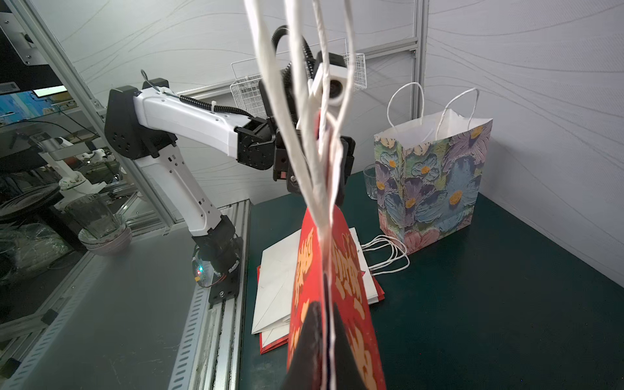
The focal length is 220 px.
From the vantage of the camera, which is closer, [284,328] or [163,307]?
[284,328]

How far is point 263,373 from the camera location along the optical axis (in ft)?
1.320

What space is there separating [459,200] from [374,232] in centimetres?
22.5

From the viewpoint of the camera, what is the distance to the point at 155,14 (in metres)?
0.566

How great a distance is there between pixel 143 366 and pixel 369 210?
25.32 inches

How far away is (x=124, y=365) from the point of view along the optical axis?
1.479ft

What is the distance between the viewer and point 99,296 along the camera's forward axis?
23.78 inches

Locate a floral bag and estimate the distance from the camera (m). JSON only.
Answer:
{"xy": [432, 183], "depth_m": 0.460}

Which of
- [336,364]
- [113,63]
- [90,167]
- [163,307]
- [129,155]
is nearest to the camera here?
[336,364]

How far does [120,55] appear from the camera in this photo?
0.592 metres

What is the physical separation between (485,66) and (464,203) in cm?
35.3

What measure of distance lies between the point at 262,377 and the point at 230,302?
0.177 metres

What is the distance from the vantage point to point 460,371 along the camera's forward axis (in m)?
0.361

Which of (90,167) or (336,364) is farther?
(90,167)

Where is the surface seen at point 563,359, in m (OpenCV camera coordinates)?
(0.390, 0.255, 0.352)

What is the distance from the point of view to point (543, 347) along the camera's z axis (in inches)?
14.47

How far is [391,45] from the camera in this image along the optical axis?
72.9 centimetres

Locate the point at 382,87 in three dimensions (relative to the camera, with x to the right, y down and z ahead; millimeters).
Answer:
(230, -351, 804)
